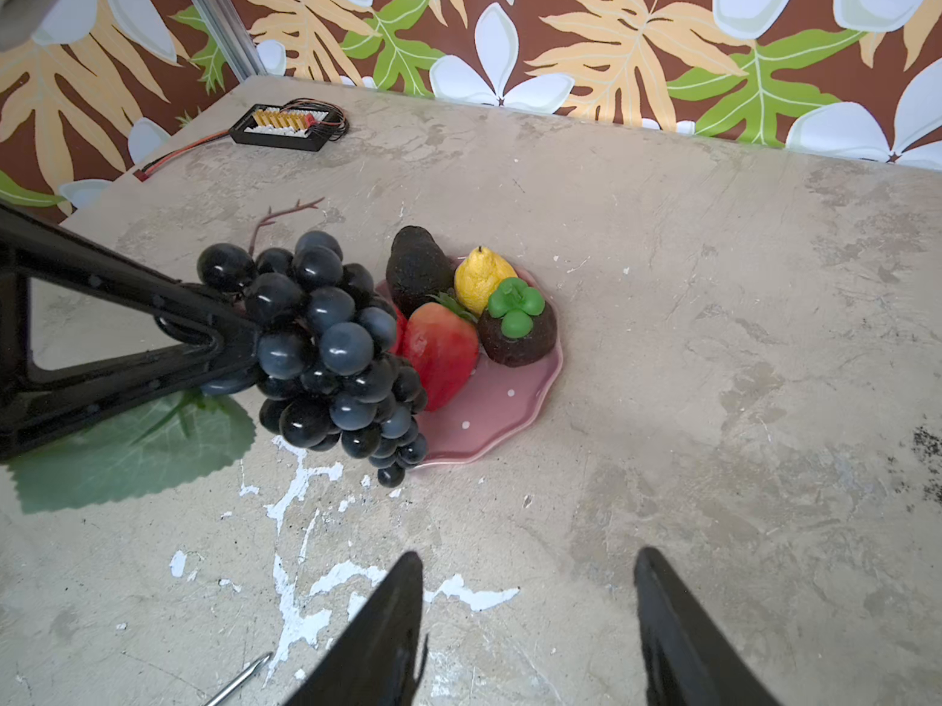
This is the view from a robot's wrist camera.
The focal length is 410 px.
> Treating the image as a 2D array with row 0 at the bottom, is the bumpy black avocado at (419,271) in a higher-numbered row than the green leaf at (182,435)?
Yes.
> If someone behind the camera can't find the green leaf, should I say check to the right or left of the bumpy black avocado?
Left.
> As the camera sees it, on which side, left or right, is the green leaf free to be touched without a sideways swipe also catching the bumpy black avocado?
Left.
